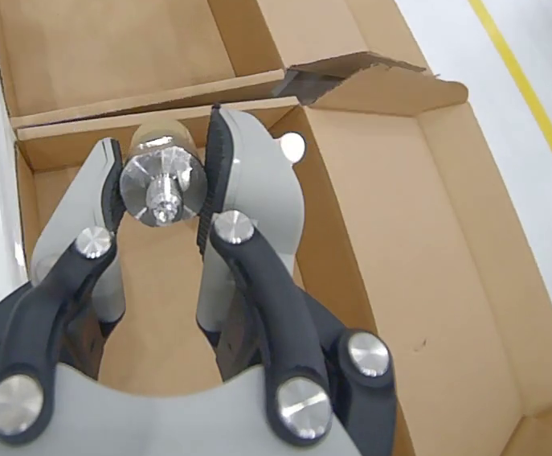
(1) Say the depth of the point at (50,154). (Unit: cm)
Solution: Roughly 24.2cm.
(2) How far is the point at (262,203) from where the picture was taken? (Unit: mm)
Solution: It's 102mm away.
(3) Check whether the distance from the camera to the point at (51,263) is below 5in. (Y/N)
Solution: Y
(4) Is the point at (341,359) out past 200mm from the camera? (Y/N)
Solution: N
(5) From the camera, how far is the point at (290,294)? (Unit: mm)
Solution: About 82mm.
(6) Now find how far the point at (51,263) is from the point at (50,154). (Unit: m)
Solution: That's roughly 0.202m.
